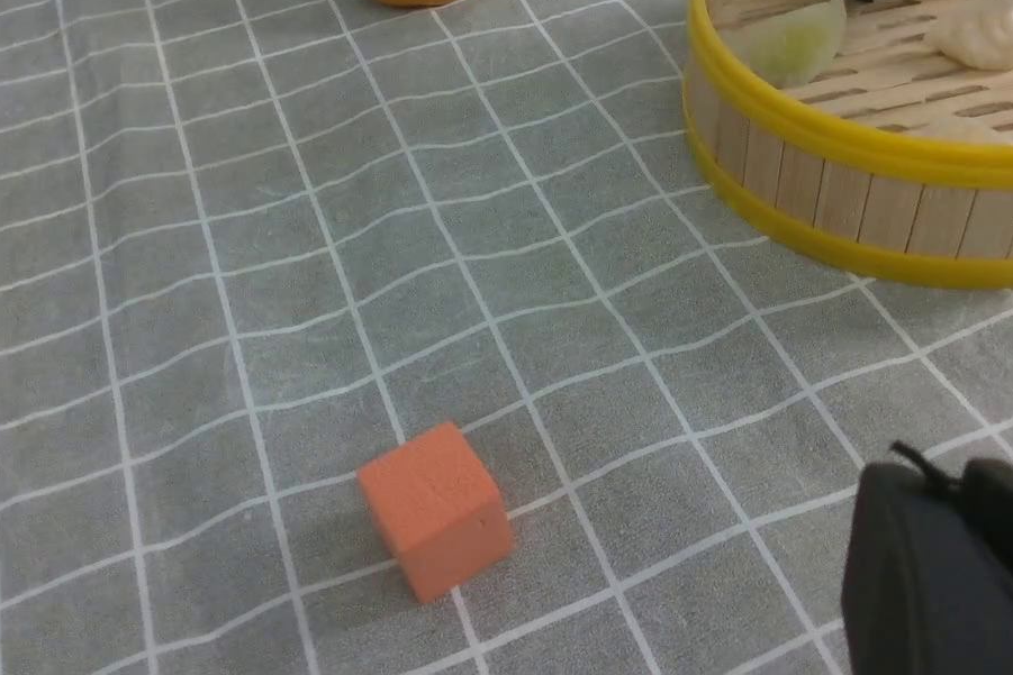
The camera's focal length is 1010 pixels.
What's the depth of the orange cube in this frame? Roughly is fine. around 12 inches
